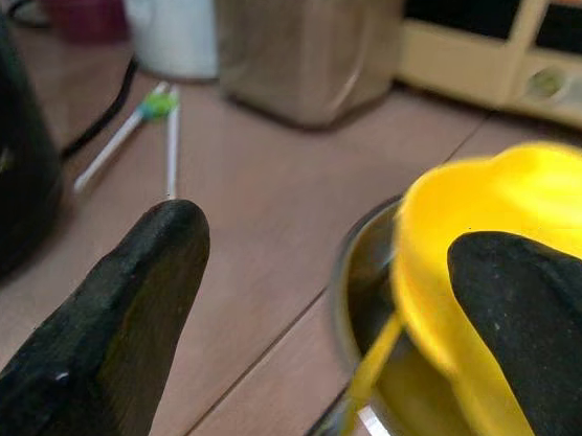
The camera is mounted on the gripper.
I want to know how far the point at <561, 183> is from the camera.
17.8 cm

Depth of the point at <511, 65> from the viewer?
28.6 cm

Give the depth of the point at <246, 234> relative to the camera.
22.4 cm

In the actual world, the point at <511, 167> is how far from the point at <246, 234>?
13.3 cm

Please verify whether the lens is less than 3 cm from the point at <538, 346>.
no

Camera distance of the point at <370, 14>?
26.6 cm

